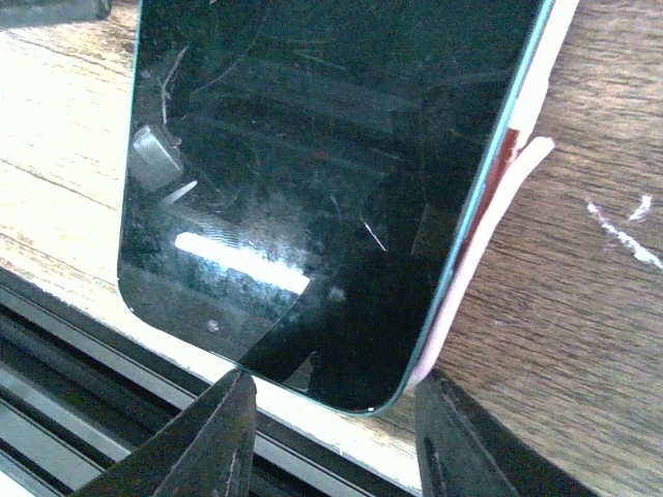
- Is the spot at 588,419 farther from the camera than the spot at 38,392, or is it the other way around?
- The spot at 38,392.
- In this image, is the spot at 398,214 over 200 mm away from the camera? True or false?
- False.
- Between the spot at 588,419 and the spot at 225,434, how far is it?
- Approximately 75 mm.
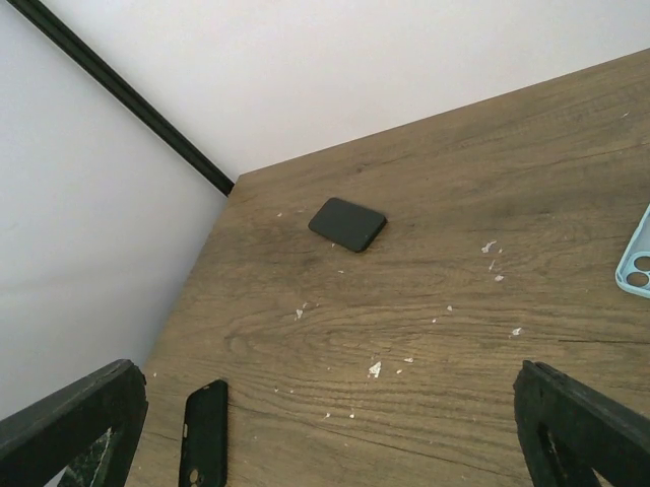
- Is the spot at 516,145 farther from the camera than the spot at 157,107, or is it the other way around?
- The spot at 157,107.
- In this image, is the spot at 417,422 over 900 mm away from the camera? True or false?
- False.
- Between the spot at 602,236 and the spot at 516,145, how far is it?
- Approximately 185 mm.
